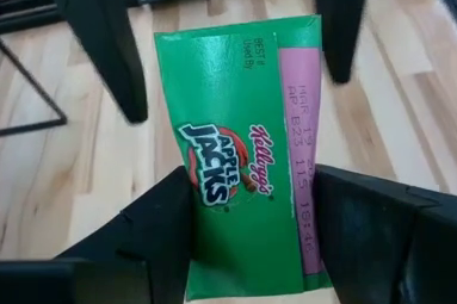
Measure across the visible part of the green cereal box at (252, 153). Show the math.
Real size ≈ 6.8 cm
Opposite edges: (237, 25), (269, 295)
Size in the image = √((269 − 237)² + (295 − 25)²) = 272 px
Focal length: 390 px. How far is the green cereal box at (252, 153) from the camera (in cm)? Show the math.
Distance = focal length × real size / size in the image = 390 × 6.8 / 272 = 9.8 cm
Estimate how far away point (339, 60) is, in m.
0.11
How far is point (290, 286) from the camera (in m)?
0.09
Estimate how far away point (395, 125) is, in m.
0.43
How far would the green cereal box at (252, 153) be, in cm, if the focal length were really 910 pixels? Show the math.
Distance = focal length × real size / size in the image = 910 × 6.8 / 272 = 22.8 cm
